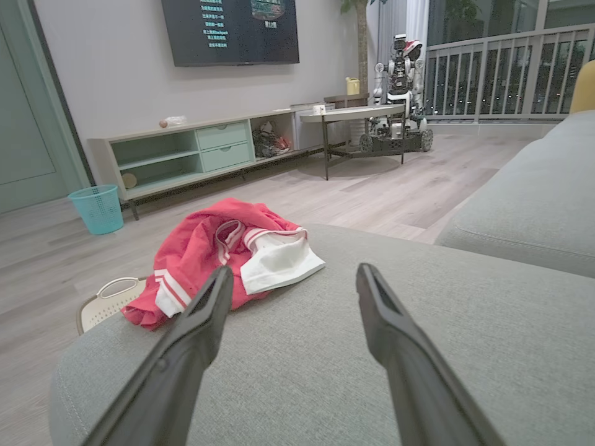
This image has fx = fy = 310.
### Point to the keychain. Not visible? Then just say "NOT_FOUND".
NOT_FOUND

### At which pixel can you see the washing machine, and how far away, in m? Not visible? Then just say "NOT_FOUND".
NOT_FOUND

### Using depth, how far is the surface at (496, 116) from the teal bin at (96, 208)? I need it in m. Not visible? Then just say "NOT_FOUND".
Looks like 4.00 m.

### What's nearer the camera in this picture, the surface at (383, 88) or the surface at (0, 365)?
That's the surface at (0, 365).

### hey which is further back, the surface at (154, 140) or the surface at (141, 246)
I'd go with the surface at (154, 140).

